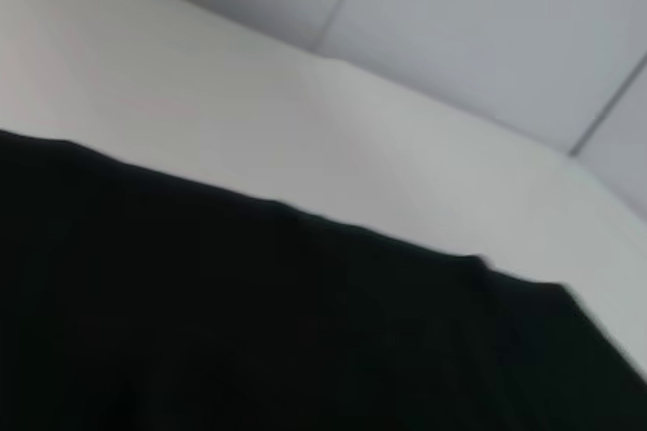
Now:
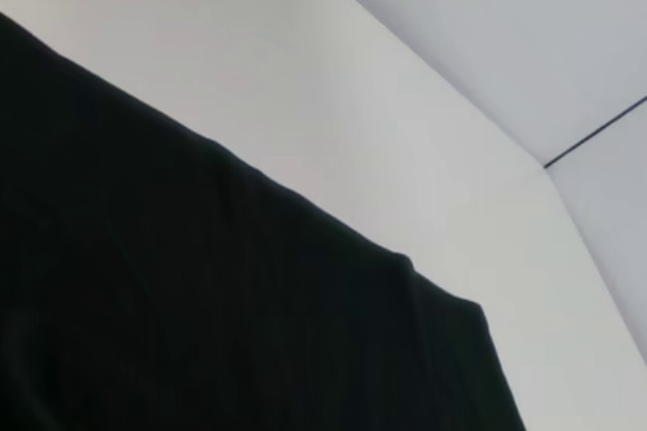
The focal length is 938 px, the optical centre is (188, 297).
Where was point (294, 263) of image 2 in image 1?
[379, 283]
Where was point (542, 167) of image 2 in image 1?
[568, 156]
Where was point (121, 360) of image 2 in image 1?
[267, 388]
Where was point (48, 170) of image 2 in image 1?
[152, 253]
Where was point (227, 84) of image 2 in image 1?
[267, 154]
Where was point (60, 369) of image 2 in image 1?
[222, 404]
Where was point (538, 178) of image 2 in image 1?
[568, 167]
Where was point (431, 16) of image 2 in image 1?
[419, 54]
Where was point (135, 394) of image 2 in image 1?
[289, 413]
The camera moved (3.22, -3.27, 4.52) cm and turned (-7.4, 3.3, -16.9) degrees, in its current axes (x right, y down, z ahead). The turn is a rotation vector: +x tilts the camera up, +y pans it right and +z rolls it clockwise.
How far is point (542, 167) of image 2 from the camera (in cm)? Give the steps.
Same point in image 1: (568, 156)
Lens distortion: small
Without the rotation = (568, 156) rotated by (7.4, -3.3, 16.9) degrees = (556, 145)
Shift in y = 145 - 167 = -22 px
Pixels from centre = 145 - 297 = -152 px
Depth = (focal length · move down - pixels from centre · move ahead) / shift = (938 · (-3.27) - (-152) · 4.52) / (-22) = (-3067.26 - (-687.04)) / (-22) = -2380.22 / (-22) = 108.2 cm
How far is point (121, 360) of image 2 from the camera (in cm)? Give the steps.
Same point in image 1: (267, 388)
Lens distortion: small
Without the rotation = (267, 388) rotated by (7.4, -3.3, 16.9) degrees = (201, 279)
Shift in y = 279 - 360 = -81 px
Pixels from centre = 279 - 297 = -18 px
Depth = (focal length · move down - pixels from centre · move ahead) / shift = (938 · (-3.27) - (-18) · 4.52) / (-81) = (-3067.26 - (-81.36)) / (-81) = -2985.9 / (-81) = 36.9 cm
